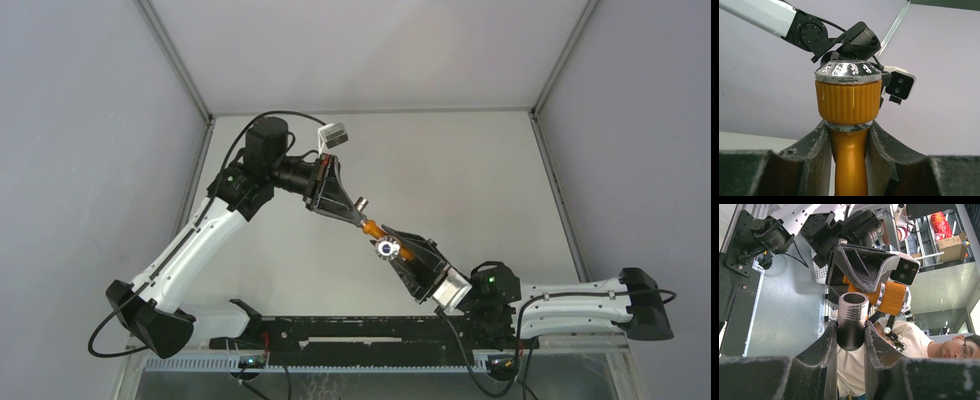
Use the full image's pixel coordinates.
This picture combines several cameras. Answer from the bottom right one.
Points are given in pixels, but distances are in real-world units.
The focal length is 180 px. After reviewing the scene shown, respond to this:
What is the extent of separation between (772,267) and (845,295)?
1.837 feet

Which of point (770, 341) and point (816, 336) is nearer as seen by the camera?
point (770, 341)

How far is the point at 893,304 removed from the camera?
0.196 meters

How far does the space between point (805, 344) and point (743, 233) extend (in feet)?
1.422

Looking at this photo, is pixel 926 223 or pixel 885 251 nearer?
pixel 885 251

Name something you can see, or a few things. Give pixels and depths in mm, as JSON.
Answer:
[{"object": "grey metal fitting", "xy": [851, 316], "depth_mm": 115}]

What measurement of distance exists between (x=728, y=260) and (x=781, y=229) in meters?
0.159

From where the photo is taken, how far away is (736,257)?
1.559ft

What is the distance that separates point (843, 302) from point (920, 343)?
0.951 m

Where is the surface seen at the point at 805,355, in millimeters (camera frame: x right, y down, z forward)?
(-18, 22, 74)

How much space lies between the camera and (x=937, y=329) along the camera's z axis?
185.93 inches

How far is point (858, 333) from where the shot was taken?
0.109 meters

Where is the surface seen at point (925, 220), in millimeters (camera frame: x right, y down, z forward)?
(1845, -1971, 4198)

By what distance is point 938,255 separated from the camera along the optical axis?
391.2 cm

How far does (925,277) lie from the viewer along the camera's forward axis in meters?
4.242

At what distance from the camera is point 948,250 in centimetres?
379.6

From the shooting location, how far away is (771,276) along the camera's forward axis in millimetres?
596
